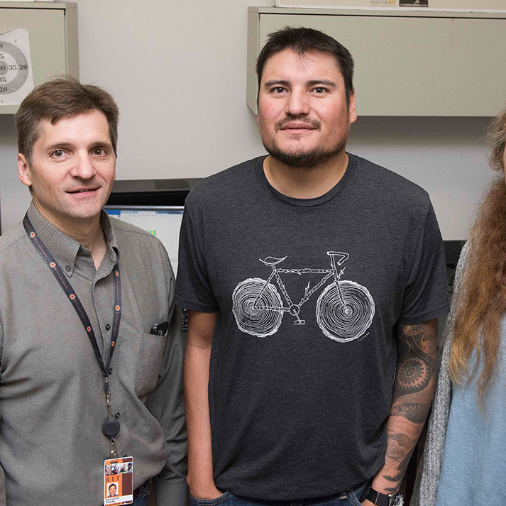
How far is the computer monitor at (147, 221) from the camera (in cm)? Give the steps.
Edges: (106, 211), (183, 211)
True size ≈ 25.4 cm
Apparent size = 183 - 106 = 77 px
Focal length ≈ 640 px
Distance from the camera = focal length · true size / apparent size = 640 · 25.4 / 77 = 211.1 cm
